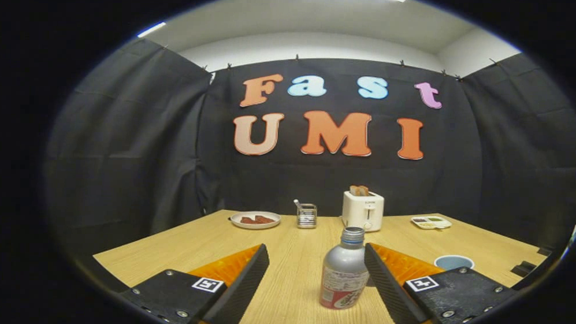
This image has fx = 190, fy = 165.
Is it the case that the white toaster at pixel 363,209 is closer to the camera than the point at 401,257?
no
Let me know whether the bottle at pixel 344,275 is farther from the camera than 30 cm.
no
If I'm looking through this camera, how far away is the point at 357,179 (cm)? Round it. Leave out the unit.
82
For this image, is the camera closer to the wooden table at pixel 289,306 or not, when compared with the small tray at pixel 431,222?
yes
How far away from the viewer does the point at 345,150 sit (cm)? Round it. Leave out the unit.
84
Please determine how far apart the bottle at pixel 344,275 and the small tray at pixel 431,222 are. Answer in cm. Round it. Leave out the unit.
65
